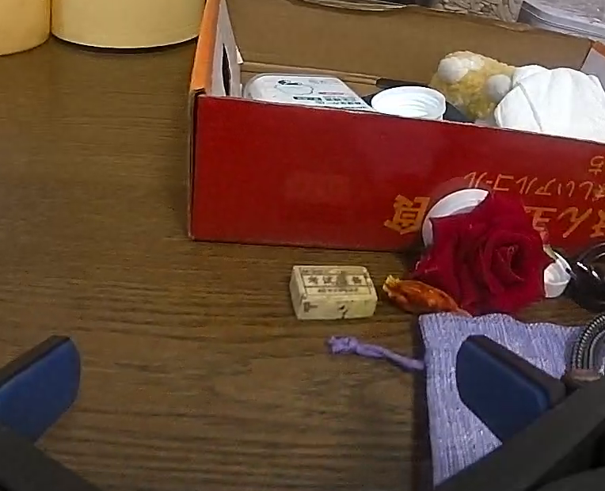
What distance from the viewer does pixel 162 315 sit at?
0.226 metres

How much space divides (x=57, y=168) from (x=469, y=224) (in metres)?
0.216

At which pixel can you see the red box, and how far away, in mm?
(431, 188), 257 mm

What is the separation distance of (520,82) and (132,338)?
26.5 centimetres

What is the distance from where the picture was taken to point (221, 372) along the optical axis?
0.209 meters

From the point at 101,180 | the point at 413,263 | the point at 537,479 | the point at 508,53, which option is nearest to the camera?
the point at 537,479

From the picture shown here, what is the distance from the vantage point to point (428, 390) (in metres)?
0.201

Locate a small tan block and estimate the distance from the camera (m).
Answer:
(332, 293), 0.234 m

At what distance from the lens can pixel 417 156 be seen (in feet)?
0.805

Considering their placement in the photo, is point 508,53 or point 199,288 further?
point 508,53

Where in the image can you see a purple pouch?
[447,390]

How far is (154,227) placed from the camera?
0.890ft

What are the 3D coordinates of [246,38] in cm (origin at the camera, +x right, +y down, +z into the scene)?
(-4.2, -15.8, 43.2)

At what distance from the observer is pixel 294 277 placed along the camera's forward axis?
0.793ft

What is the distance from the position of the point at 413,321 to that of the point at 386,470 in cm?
7.6

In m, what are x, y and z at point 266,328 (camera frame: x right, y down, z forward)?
(-0.014, 0.032, 0.230)

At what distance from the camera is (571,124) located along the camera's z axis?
0.314 m

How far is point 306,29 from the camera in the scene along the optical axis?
43.3 cm

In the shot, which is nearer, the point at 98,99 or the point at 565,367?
the point at 565,367

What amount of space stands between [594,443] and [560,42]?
18.05 inches
